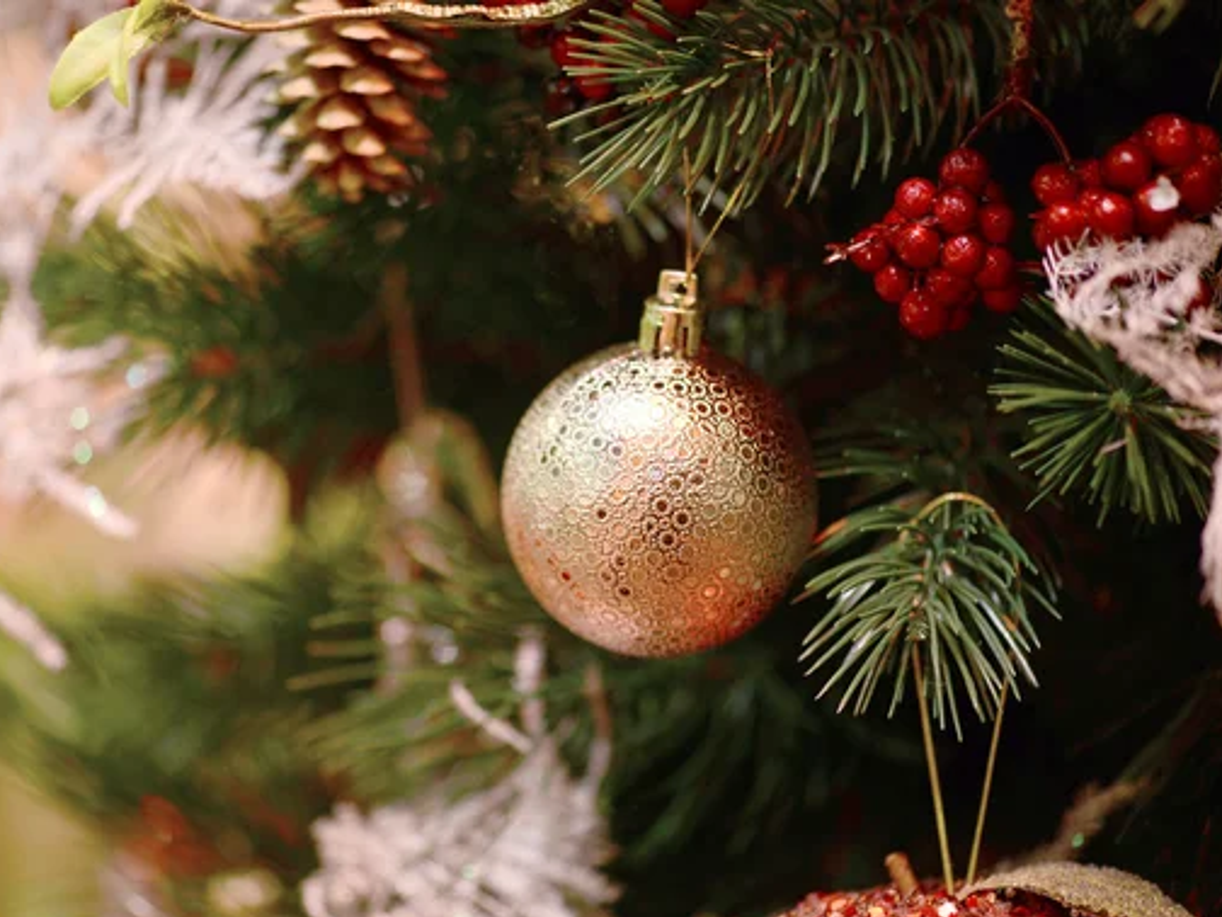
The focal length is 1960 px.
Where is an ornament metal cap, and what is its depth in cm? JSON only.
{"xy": [672, 316], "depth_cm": 37.7}
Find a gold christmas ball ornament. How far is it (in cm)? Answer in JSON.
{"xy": [658, 491], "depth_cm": 36.5}
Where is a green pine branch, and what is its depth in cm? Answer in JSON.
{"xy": [927, 607], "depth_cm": 35.0}
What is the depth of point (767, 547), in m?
0.37
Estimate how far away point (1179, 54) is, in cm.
39.5
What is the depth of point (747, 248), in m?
0.43
